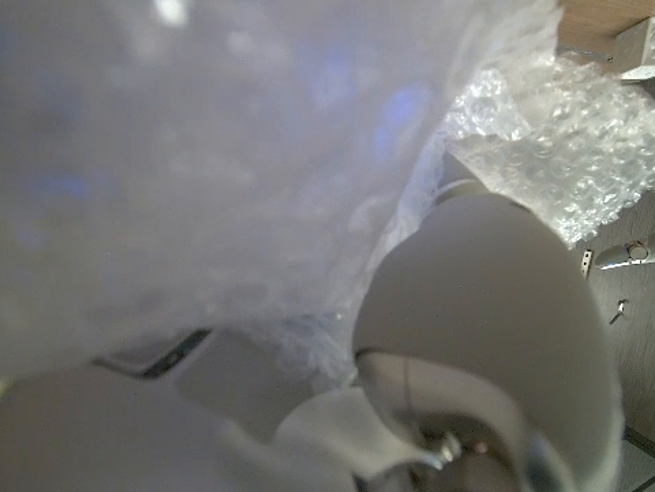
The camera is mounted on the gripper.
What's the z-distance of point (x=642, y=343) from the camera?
roughly 1.545 meters
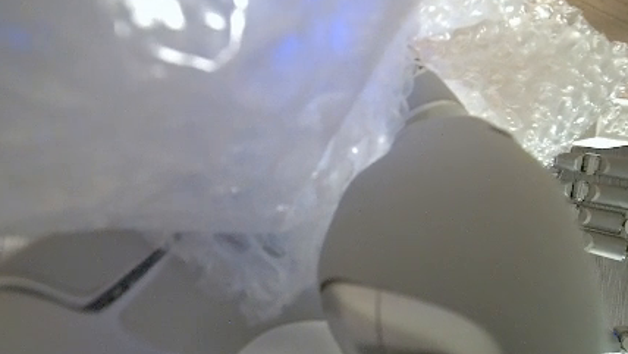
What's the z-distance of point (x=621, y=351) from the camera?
roughly 0.244 meters
